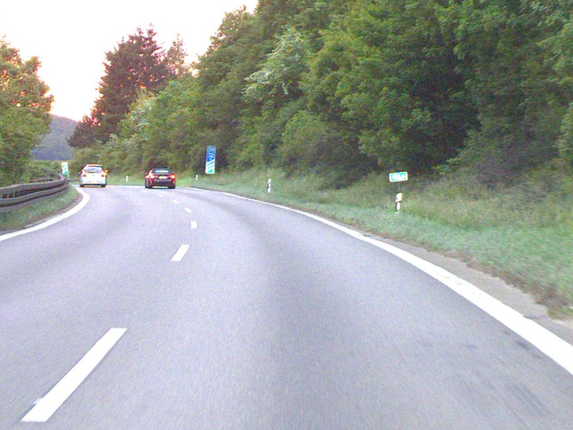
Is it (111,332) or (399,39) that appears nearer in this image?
(111,332)

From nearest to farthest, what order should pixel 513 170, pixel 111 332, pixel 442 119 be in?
pixel 111 332, pixel 513 170, pixel 442 119

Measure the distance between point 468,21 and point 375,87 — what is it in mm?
13614

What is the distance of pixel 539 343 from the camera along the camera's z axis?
54.7ft

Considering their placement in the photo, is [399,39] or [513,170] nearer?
[513,170]

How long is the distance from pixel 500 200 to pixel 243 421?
118ft

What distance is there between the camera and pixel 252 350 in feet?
51.5

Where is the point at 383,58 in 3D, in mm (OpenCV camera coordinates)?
(3474, -5573, 67620)

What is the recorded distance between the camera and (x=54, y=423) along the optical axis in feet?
37.3

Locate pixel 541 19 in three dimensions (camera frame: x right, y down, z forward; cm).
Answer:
(723, -550, 5324)

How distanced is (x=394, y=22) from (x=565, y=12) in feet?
59.0

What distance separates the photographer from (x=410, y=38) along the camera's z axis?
67.4m

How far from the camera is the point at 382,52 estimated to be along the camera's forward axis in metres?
67.7

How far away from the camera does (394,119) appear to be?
6854 cm

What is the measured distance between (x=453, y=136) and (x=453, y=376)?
178 ft

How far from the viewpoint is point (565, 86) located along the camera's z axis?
2076 inches

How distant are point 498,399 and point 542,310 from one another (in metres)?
7.54

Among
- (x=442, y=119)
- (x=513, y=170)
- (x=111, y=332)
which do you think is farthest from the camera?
(x=442, y=119)

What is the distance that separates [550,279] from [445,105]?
151 ft

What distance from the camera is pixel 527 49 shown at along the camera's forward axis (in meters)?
55.6

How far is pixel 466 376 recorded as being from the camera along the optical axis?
14179 mm

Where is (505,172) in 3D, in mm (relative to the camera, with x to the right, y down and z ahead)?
(6434, -1252, 55375)

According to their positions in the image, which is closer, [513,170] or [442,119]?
[513,170]
